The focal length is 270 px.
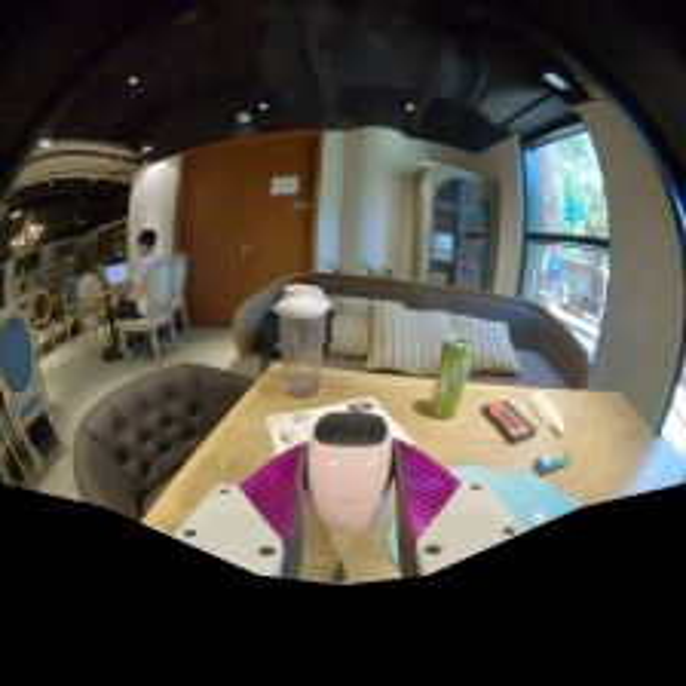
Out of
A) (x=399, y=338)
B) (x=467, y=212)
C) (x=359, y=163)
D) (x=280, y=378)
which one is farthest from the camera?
(x=359, y=163)

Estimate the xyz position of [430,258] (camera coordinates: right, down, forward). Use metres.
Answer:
(0.849, -0.818, 2.445)

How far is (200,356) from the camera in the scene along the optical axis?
7.477 ft

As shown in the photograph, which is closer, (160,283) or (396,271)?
(160,283)

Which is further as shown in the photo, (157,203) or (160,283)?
(157,203)

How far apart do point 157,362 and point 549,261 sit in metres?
3.616

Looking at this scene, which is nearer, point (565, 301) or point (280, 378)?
point (280, 378)

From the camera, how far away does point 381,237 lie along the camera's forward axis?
2.703m

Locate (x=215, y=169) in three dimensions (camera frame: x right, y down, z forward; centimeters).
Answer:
(-159.0, -214.6, 252.5)

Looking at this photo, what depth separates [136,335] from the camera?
2.387 metres

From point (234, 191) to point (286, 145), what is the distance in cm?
83.5

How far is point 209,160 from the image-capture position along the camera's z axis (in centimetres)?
247.5

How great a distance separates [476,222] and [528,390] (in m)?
2.425

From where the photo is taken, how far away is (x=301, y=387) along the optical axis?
0.523m

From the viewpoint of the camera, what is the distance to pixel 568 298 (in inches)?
57.45

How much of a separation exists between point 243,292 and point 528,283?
3.064 metres

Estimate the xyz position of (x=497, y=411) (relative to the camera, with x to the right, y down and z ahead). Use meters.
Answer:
(0.313, 0.141, 0.467)

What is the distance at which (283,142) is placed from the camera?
8.076 ft

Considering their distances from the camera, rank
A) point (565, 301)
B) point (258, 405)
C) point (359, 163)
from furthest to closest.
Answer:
point (359, 163), point (565, 301), point (258, 405)

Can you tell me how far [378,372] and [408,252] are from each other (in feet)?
6.648

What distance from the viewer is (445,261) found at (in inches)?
96.83

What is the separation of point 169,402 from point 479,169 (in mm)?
3553

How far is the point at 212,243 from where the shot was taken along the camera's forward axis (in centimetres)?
281.1
